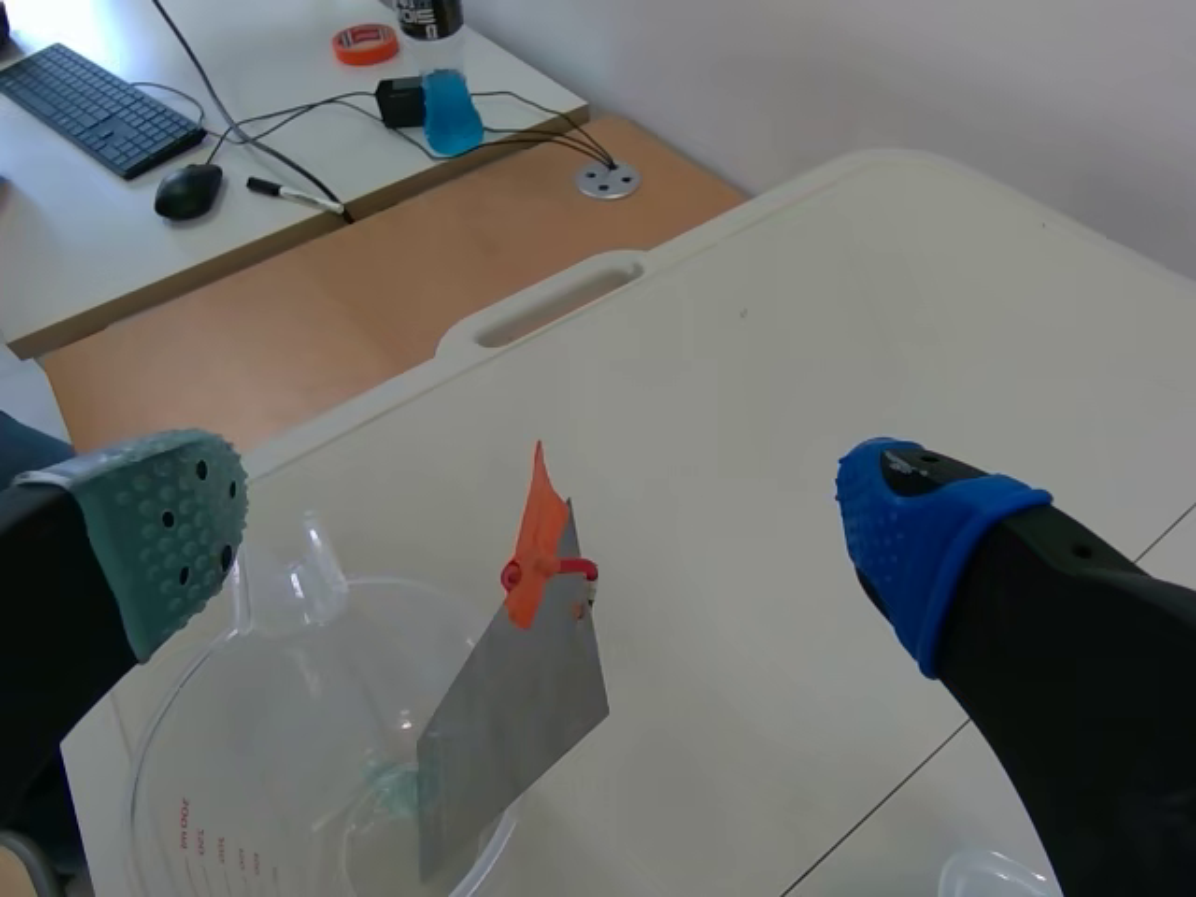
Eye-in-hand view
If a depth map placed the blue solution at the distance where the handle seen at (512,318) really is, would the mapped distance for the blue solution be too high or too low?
too low
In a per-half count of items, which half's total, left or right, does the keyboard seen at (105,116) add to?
left
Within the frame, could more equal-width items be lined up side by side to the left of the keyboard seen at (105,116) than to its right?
no
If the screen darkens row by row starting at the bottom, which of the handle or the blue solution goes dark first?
the handle
